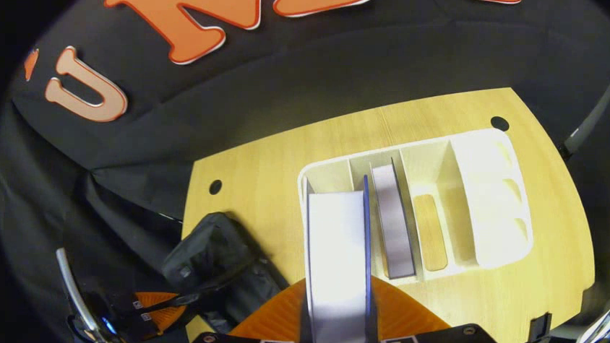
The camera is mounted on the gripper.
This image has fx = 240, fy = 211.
The distance between the lens and the book at (336, 279) is twelve centimetres.
Along the camera's viewing axis, the bookshelf at (487, 206) is twenty-eight centimetres out.
The distance from the camera to the spot at (461, 156) is thirty-one centimetres.
The range from the camera to the spot at (209, 165) is seventy-eight centimetres.
Comparing the spot at (431, 141) with the spot at (360, 202), the nearer to the camera is the spot at (360, 202).
The spot at (332, 165) appears at a camera distance of thirty-seven centimetres.
